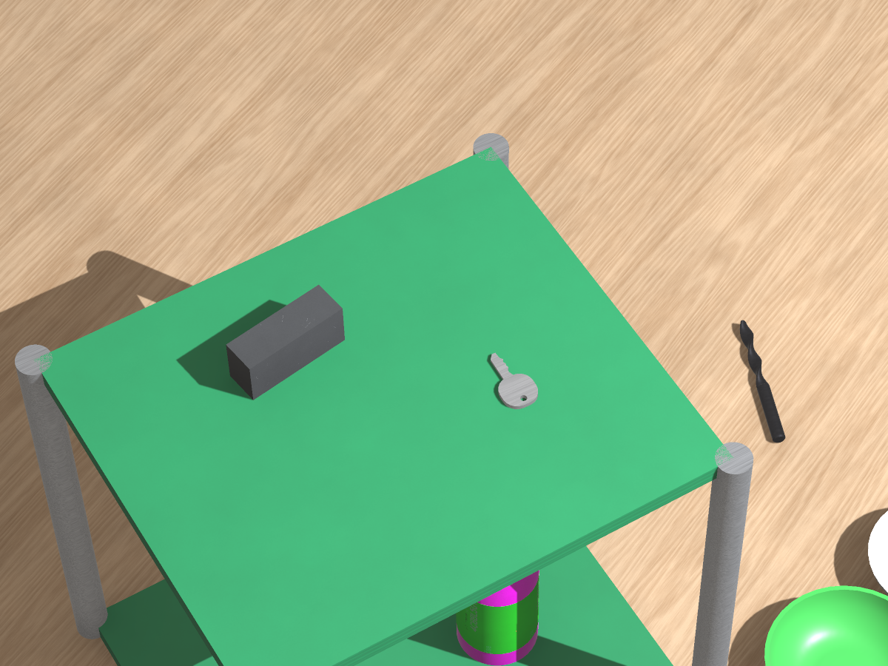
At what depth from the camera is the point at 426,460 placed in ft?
5.312

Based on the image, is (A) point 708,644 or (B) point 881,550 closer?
(A) point 708,644

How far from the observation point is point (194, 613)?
5.129ft

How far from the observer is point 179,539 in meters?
1.591

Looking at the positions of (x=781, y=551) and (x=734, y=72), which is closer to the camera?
(x=781, y=551)

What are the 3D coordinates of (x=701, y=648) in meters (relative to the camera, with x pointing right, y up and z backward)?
(0.158, -0.194, -1.774)

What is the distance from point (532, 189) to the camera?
6.955ft

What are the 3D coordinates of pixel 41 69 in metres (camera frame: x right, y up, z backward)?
(-0.307, 0.200, -2.196)

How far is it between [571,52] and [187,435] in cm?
67.3

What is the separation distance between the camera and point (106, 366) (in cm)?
166.1

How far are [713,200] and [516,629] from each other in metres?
0.422

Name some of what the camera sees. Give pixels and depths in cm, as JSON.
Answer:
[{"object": "block", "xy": [286, 342], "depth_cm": 163.1}]

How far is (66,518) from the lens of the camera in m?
1.782

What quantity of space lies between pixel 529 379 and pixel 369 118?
558 millimetres

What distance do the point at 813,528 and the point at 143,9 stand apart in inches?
26.70

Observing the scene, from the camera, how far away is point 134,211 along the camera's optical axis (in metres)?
2.114

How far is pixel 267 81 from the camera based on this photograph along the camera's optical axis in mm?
2186
